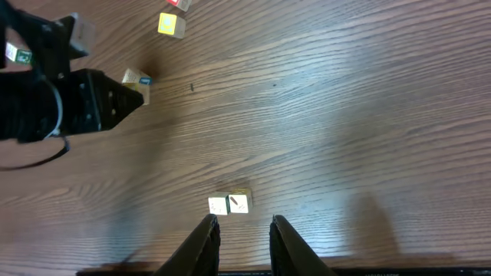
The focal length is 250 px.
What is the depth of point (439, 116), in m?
0.322
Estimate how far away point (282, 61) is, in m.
0.372
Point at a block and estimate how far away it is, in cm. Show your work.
Location: (171, 22)
Endpoints: (159, 23), (185, 28)
Apparent size = √((185 − 159)² + (28 − 23)²) = 26 px
Physical size ≈ 3.9 cm
Depth = focal length × physical size / apparent size = 250 × 3.9 / 26 = 37.5 cm
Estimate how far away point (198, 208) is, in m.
0.459
